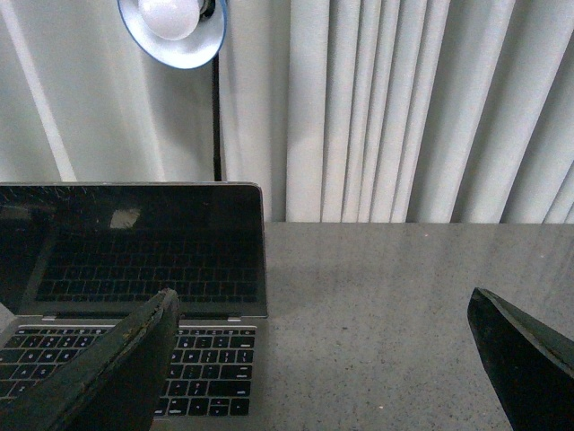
Query: How far is the fingertip position from the laptop?
Result: 15.0 inches
